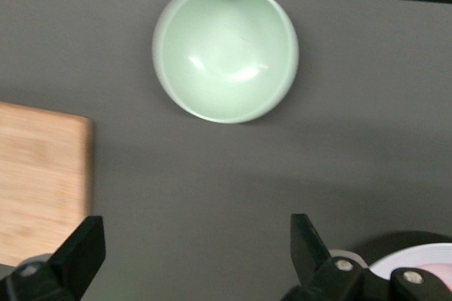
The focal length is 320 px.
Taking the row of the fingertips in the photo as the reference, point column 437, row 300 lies below it.
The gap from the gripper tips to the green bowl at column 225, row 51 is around 23.4 cm.
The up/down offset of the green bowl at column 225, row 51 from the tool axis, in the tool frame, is 11.5 cm up.
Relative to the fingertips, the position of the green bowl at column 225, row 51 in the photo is higher.
